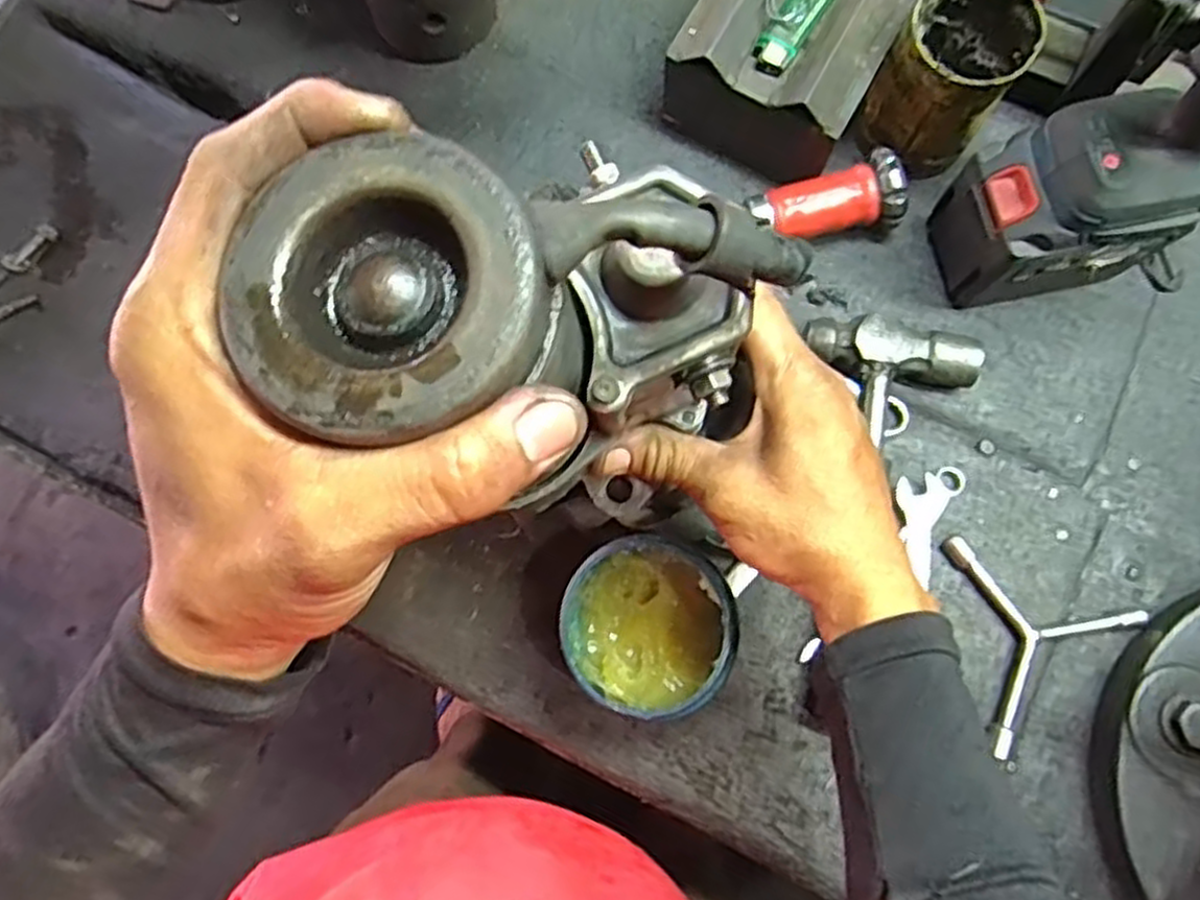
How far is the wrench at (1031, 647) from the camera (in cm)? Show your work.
Edge pixels: (1147, 611), (1001, 762)
True span across the line of sight ≈ 12.3 cm
Span in the image = √((1147 - 1001)² + (762 - 611)²) = 210 px
Focal length ≈ 800 px
Distance = focal length · true span / span in the image = 800 · 12.3 / 210 = 46.9 cm
